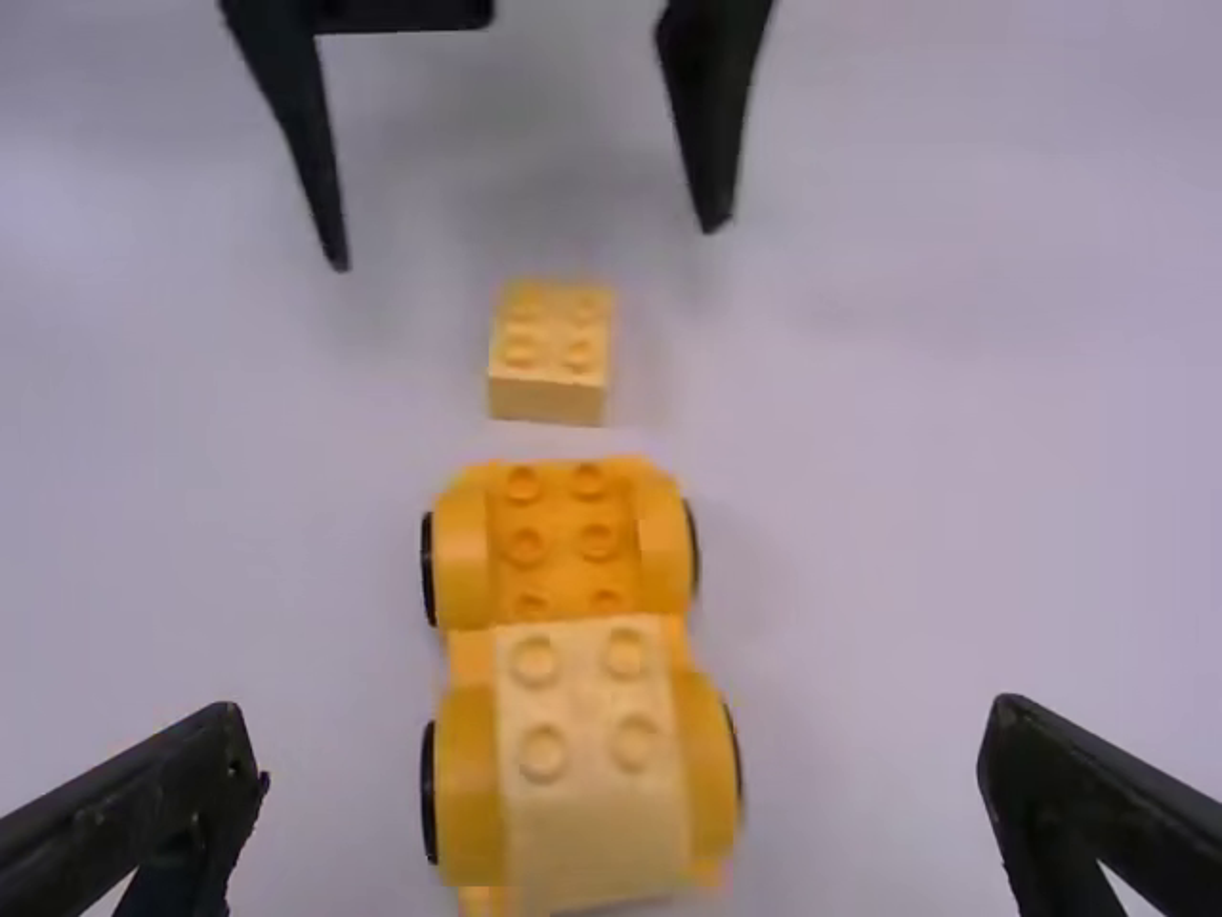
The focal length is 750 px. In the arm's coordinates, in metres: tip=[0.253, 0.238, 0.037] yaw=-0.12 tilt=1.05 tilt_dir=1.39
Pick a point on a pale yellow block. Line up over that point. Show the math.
Pale yellow block: at (548, 400)
Where the gripper would land: (593, 799)
Error right in the image: about -0.012 m
Error up in the image: about 0.106 m
Image right, in the arm's axes = (cos(yaw), sin(yaw)) = (cos(-0.12), sin(-0.12)) = (0.993, -0.120)
Image up, in the arm's axes = (-sin(yaw), cos(yaw)) = (0.120, 0.993)
Move = error right * image right + error up * image up = -0.012 * (0.993, -0.120) + 0.106 * (0.120, 0.993) = (0.001, 0.107) m
Target = tip + move = (0.253, 0.238) + (0.001, 0.107) = (0.254, 0.345) m
Distance to move = sqrt(0.001^2 + 0.107^2) = 0.107 m
Lined up to begin with (within 0.02 m)? 0.107 >= 0.02, so no
